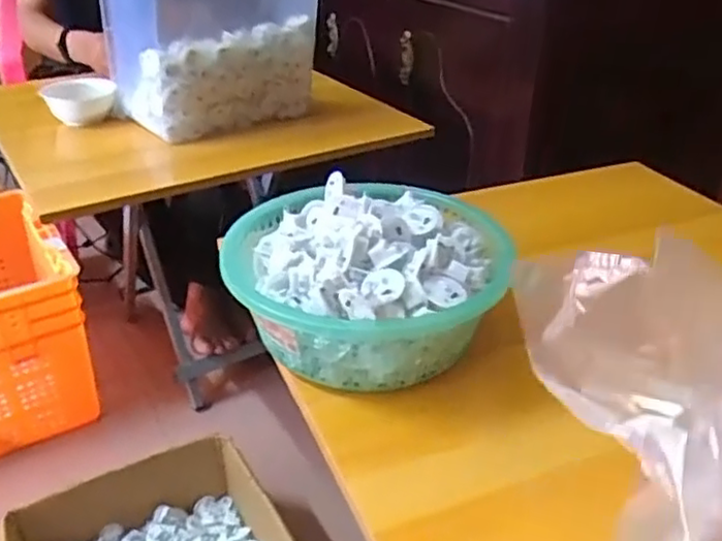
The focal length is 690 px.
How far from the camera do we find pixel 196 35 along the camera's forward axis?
1.003 m

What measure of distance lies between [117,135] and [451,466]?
815 millimetres

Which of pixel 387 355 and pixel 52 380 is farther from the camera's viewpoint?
pixel 52 380

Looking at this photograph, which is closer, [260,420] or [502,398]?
[502,398]

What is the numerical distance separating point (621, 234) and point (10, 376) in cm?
94.2

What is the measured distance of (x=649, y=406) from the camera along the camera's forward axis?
0.308m

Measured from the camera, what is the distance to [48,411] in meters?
1.177

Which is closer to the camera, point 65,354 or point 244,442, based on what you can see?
point 65,354

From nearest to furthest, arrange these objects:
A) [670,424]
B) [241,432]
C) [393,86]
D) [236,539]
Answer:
1. [670,424]
2. [236,539]
3. [241,432]
4. [393,86]

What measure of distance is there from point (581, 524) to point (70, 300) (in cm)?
89.5

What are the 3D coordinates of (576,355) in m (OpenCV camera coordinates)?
(0.099, 0.039, 0.317)

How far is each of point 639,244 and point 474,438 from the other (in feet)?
1.235

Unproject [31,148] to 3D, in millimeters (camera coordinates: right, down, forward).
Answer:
(-529, -196, 1109)

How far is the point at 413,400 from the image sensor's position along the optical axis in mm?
552

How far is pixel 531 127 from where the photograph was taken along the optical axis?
1351mm

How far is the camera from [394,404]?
546mm

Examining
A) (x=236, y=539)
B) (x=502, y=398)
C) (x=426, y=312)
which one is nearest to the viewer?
(x=426, y=312)

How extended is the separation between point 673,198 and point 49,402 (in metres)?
1.015

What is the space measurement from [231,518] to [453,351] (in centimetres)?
58.3

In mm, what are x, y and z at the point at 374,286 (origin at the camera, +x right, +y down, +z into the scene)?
(10, 12, 518)

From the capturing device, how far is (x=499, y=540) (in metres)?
0.441

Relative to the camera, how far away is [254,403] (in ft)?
4.341

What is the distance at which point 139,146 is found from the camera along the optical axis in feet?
3.419
